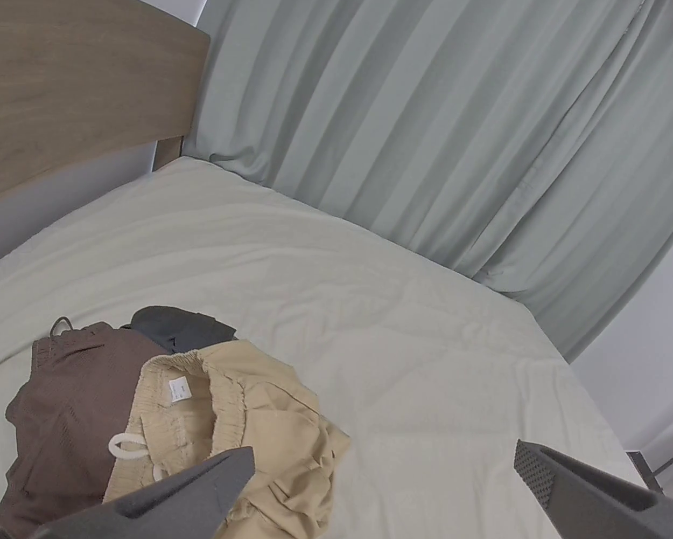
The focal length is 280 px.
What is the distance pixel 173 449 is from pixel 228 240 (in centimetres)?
55.3

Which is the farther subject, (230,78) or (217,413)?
(230,78)

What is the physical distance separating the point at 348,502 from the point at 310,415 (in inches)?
5.51

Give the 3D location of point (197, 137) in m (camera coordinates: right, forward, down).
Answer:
(-0.545, 1.011, -0.518)

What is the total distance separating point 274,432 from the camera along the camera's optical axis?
0.23 metres

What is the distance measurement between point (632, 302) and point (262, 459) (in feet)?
7.78

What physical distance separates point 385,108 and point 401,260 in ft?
2.01

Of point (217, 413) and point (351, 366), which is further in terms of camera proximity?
point (351, 366)

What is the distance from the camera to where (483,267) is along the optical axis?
139.6 centimetres

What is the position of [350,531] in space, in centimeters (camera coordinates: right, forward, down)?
(0.6, 25.3, 31.8)

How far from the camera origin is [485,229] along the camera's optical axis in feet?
4.05

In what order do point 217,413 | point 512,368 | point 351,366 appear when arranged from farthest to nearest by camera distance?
point 512,368 → point 351,366 → point 217,413

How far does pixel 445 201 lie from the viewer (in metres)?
1.21

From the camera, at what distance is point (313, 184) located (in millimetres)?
1199

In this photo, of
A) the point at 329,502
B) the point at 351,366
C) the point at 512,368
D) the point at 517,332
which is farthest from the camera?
the point at 517,332

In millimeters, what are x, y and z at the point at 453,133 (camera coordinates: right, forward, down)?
(469, 1067, -587)

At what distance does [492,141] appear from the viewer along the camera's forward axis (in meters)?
1.06

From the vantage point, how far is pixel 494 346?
82.8 cm

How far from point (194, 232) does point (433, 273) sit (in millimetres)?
925

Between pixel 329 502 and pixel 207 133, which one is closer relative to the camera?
pixel 329 502

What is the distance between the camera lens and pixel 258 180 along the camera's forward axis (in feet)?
3.84

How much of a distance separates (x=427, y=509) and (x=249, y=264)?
0.59 metres

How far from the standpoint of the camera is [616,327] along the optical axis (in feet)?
4.41
